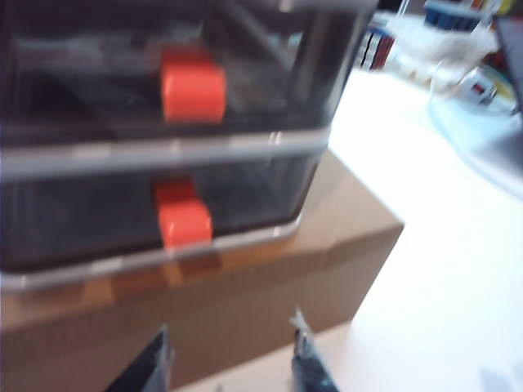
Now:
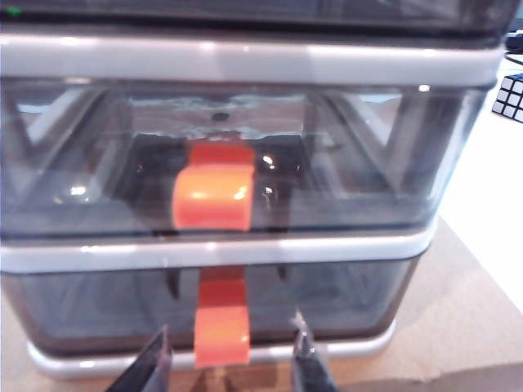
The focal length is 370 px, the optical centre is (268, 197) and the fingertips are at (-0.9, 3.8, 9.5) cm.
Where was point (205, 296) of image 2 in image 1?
[164, 196]
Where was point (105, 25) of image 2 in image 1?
out of view
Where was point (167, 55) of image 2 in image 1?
out of view
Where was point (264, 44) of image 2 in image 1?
out of view
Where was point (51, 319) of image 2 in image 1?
[14, 235]
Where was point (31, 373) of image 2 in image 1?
out of view
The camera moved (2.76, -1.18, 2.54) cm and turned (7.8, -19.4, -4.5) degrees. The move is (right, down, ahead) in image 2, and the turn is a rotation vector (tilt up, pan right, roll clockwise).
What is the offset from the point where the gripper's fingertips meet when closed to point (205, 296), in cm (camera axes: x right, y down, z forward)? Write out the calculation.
Same point in image 1: (164, 196)
Lens distortion: small
With the camera's turn undone = (164, 196) rotated by (-7.8, 19.4, 4.5) degrees = (290, 243)
Shift in x = 290 - 205 = 85 px
Pixels from centre = 290 - 268 = 22 px
Depth = (focal length × move right - pixels from centre × move ahead) / shift = (370 × 2.76 - 22 × 2.54) / 85 = (1021.2 - 55.88) / 85 = 965.32 / 85 = 11.4 cm
Right of the camera = (x - centre x) × depth / focal length = (205 - 268) × 11.4 / 370 = -1.9 cm
Down from the camera = (y - centre y) × depth / focal length = (296 - 197) × 11.4 / 370 = 3.1 cm
Offset = (right, down, depth) - fingertips = (-1.9, 3.1, 11.4) - (-0.9, 3.8, 9.5) = (-1.0, -0.7, 1.9) cm
Between the fingers? no
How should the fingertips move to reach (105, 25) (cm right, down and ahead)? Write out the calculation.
Same point in image 1: out of view, so can't triangulate
Estimated depth ≈ 7.6 cm
Right of the camera = (x - centre x) × depth / focal length = (105 - 268) × 7.6 / 370 = -3.3 cm
Down from the camera = (y - centre y) × depth / focal length = (25 - 197) × 7.6 / 370 = -3.5 cm
Offset = (right, down, depth) - fingertips = (-3.3, -3.5, 7.6) - (-0.9, 3.8, 9.5) = (-2.4, -7.3, -1.9) cm
Between the fingers? no
